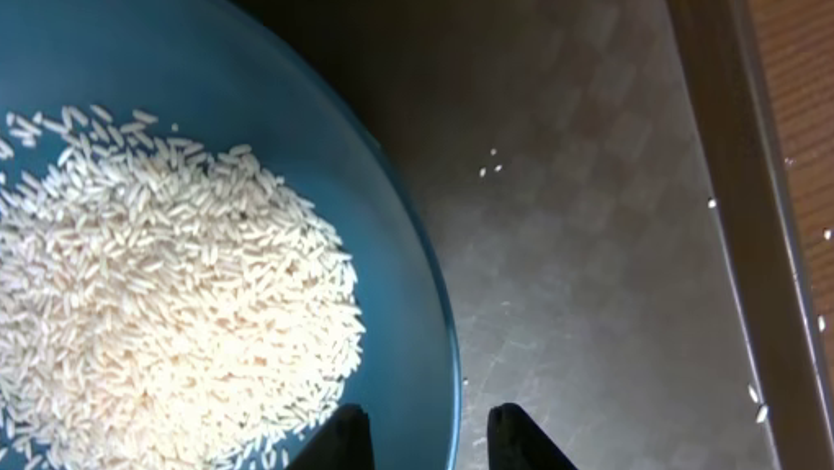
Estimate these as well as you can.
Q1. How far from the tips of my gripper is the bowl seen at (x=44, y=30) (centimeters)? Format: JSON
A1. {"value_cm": 13.4}

